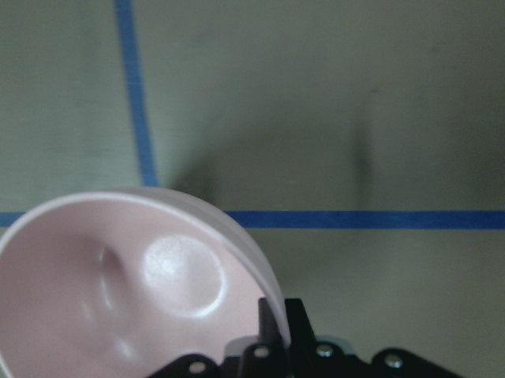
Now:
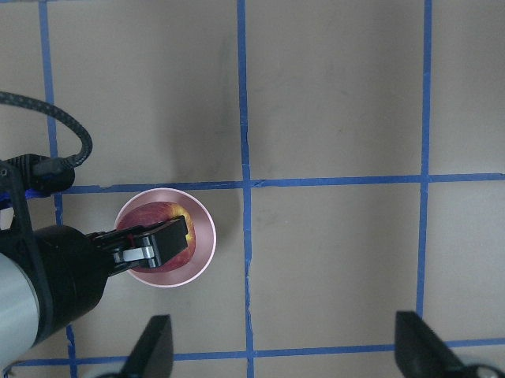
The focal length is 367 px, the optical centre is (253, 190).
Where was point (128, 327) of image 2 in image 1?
out of view
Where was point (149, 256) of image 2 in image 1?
moved
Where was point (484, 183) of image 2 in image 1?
out of view
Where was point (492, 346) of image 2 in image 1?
out of view
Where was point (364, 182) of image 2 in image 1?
[443, 221]
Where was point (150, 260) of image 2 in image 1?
moved
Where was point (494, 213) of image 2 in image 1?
out of view
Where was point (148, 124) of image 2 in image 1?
out of view
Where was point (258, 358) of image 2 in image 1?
out of view
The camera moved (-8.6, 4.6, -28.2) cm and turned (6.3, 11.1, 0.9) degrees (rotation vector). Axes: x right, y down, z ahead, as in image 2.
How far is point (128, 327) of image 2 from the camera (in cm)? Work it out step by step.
In image 1: out of view, so can't triangulate
Depth by eye ≈ 49.7 cm
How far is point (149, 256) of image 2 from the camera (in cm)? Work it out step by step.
In image 1: it moved, so can't triangulate
Depth by eye ≈ 29.9 cm
